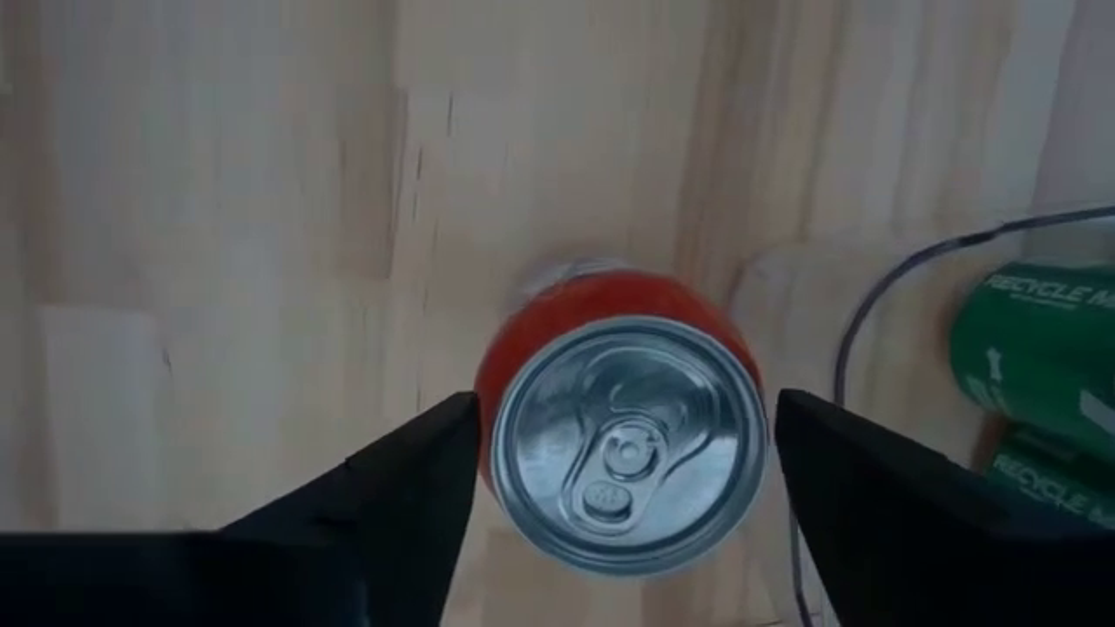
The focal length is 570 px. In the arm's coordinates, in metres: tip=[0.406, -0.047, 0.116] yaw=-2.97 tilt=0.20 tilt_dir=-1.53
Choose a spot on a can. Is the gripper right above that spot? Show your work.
Can: pixel (624, 432)
Where the gripper would land: (618, 414)
Error right in the image: about 0.001 m
Error up in the image: about -0.003 m
Image right, in the arm's axes = (cos(yaw), sin(yaw)) = (cos(-2.97), sin(-2.97)) = (-0.985, -0.171)
Image up, in the arm's axes = (-sin(yaw), cos(yaw)) = (0.171, -0.985)
Move = error right * image right + error up * image up = 0.001 * (-0.985, -0.171) + (-0.003) * (0.171, -0.985) = (-0.001, 0.003) m
New position = tip + move = (0.406, -0.047) + (-0.001, 0.003) = (0.405, -0.044) m
Length of the move = sqrt((-0.001)^2 + 0.003^2) = 0.003 m
Lined up (within 0.02 m)? 0.003 < 0.02, so yes
